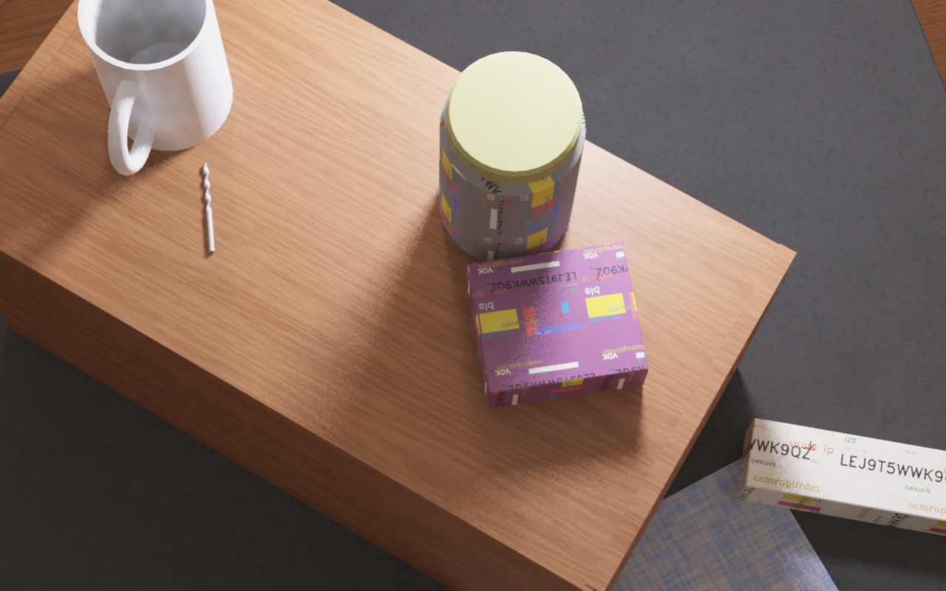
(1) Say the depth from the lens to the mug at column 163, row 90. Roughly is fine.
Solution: Approx. 39 inches
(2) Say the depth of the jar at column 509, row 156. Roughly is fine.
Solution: Approx. 36 inches
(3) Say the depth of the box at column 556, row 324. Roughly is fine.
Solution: Approx. 39 inches
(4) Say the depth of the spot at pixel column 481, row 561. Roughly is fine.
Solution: Approx. 41 inches
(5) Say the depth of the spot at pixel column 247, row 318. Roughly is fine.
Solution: Approx. 40 inches
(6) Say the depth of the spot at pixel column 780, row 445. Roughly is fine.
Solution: Approx. 47 inches
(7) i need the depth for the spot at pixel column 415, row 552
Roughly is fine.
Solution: Approx. 45 inches
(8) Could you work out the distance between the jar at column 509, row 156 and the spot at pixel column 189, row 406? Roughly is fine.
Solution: Approx. 12 inches
